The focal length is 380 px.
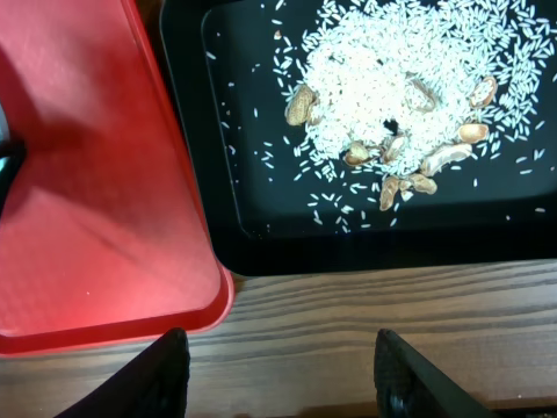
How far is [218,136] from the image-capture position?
0.263 metres

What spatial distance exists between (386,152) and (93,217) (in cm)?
23.6

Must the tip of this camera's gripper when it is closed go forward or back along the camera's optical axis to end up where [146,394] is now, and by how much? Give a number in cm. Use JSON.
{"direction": "back", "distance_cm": 2.8}

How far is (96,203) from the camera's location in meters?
0.303

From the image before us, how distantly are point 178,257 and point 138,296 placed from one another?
60mm

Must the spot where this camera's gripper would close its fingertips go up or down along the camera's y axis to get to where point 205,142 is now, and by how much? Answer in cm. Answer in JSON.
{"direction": "up", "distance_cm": 7.9}

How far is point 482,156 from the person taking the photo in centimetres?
24.3

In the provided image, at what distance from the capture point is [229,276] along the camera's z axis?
29.3 cm

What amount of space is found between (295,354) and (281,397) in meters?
0.055

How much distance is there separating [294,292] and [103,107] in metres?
0.201

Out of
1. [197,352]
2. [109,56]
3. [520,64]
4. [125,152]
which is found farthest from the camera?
[197,352]

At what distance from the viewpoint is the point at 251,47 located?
0.241 meters

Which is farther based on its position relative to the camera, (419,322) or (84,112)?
(419,322)

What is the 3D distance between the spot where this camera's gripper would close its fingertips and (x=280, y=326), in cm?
23.8

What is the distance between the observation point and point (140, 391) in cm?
6.5

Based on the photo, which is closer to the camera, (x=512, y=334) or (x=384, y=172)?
(x=384, y=172)

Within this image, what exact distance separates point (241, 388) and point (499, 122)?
309mm

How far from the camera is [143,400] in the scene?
0.216ft

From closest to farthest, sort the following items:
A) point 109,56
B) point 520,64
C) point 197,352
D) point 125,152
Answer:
point 520,64
point 109,56
point 125,152
point 197,352

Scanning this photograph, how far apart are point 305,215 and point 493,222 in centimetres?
13.1

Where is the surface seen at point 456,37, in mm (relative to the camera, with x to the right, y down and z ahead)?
(105, -101, 220)

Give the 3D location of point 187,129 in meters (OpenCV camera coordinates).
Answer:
(-0.056, -0.048, 0.230)

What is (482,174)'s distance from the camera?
0.248 meters

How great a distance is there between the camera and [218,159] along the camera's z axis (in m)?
0.264

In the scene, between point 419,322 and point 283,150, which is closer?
point 283,150

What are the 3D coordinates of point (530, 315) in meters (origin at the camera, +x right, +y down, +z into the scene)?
(0.192, 0.081, 0.283)

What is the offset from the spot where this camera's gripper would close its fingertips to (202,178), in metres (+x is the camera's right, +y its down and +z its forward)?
(-0.050, -0.055, 0.154)
